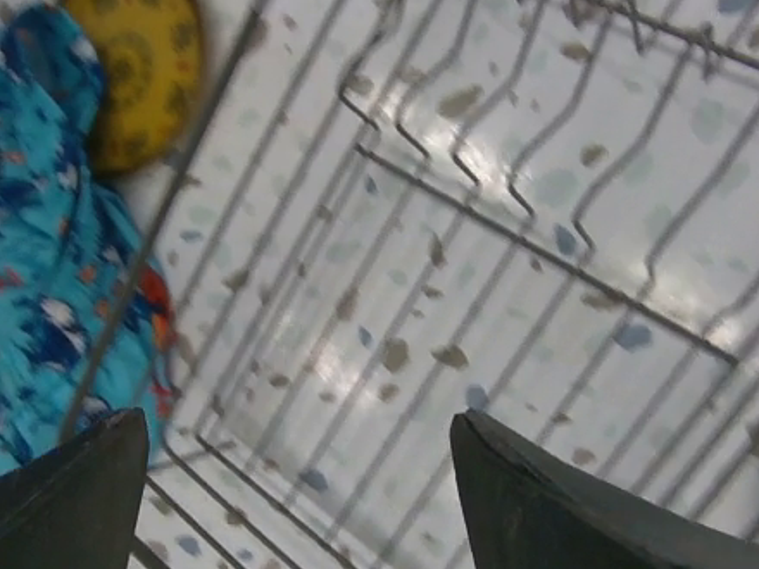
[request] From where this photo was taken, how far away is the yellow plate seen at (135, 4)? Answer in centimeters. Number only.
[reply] 44.9
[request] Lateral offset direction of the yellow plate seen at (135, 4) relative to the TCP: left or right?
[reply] left
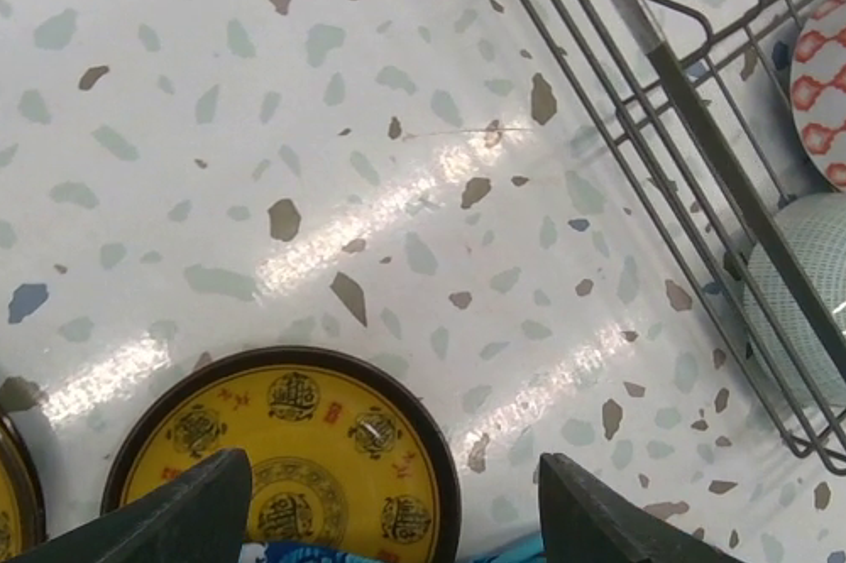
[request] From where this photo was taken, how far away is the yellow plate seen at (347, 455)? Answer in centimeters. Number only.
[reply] 30.1
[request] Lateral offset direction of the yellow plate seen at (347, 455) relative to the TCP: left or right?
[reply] left
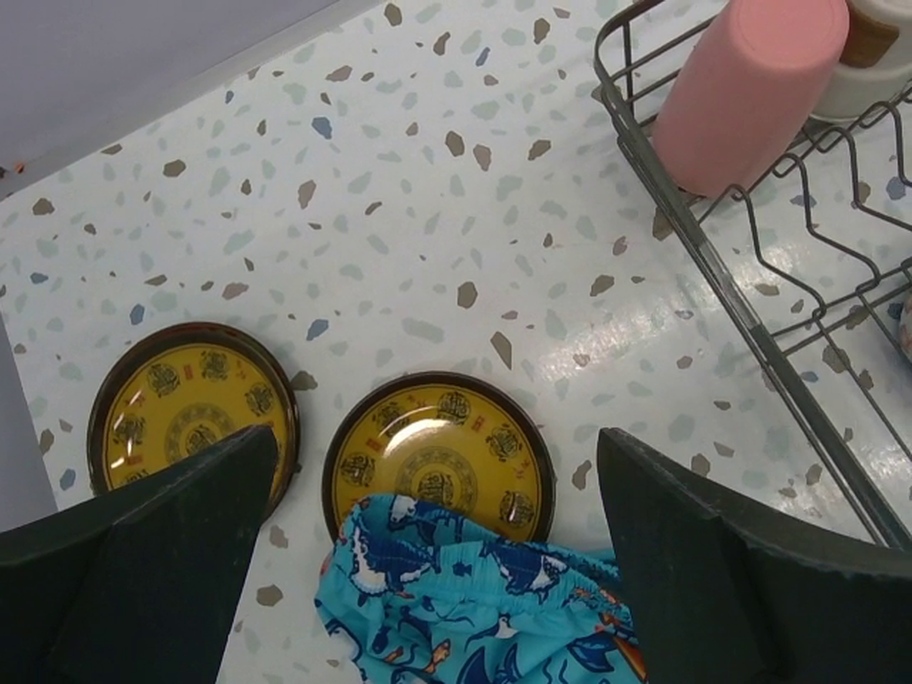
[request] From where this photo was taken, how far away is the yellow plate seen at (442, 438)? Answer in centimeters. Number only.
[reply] 37.3
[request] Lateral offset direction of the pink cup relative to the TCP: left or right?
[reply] right
